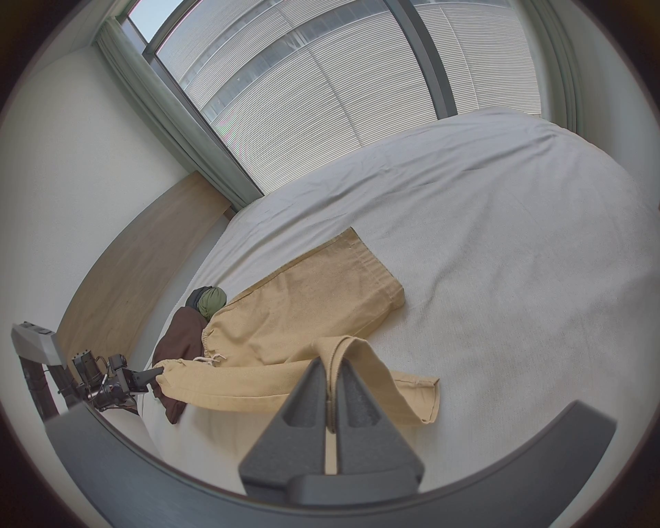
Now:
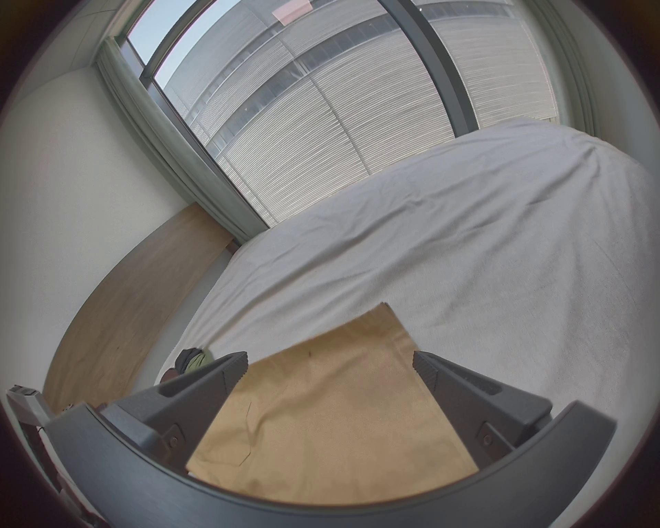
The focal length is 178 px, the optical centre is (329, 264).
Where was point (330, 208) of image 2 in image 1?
[320, 176]
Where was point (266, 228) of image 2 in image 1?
[262, 195]
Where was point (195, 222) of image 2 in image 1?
[196, 189]
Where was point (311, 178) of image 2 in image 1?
[305, 150]
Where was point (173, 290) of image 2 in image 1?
[177, 250]
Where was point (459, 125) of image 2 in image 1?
[440, 110]
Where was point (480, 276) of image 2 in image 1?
[414, 211]
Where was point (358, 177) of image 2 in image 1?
[351, 150]
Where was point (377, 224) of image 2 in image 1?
[355, 186]
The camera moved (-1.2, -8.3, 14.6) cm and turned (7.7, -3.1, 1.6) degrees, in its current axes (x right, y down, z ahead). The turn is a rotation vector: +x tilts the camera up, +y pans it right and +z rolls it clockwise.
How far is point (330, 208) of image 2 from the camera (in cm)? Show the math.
In image 1: (320, 176)
Lens distortion: small
Corrected for the turn = (320, 176) rotated by (-7.7, 3.1, -1.6) degrees = (328, 204)
Parallax in y = 204 - 208 = -4 px, too small to triangulate
Depth by eye ≈ 75.1 cm
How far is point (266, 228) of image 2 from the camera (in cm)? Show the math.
In image 1: (262, 195)
Lens distortion: small
Corrected for the turn = (262, 195) rotated by (-7.7, 3.1, -1.6) degrees = (274, 224)
Parallax in x = 274 - 266 = 8 px, too small to triangulate
Depth by eye ≈ 120.0 cm
